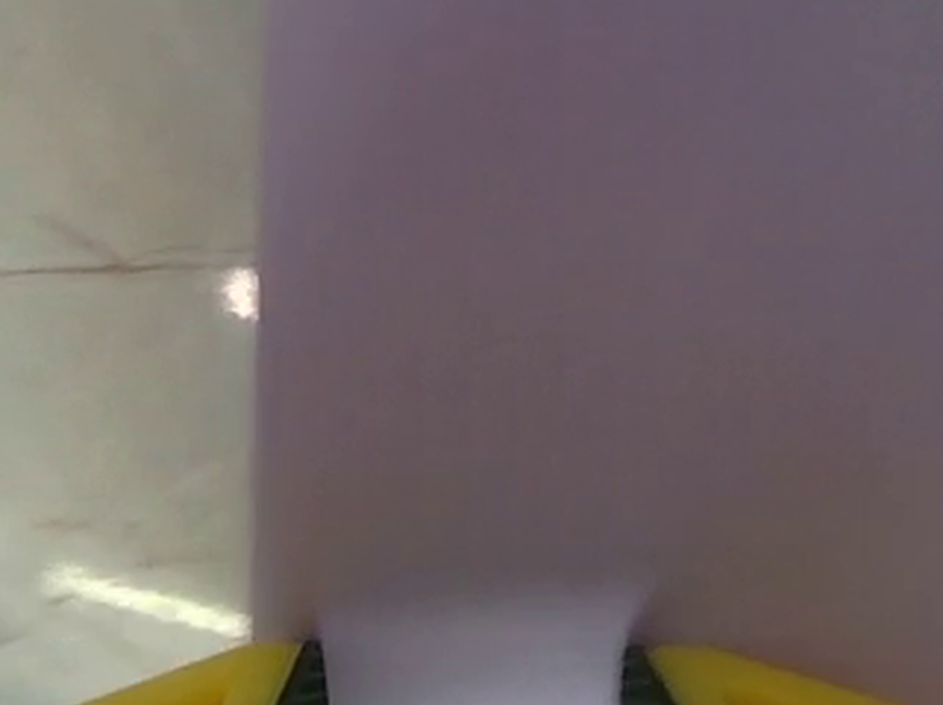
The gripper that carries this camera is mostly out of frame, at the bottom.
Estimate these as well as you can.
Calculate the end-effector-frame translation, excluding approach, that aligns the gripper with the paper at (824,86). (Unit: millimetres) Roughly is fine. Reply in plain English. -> I'd say 20 mm right and 52 mm up.
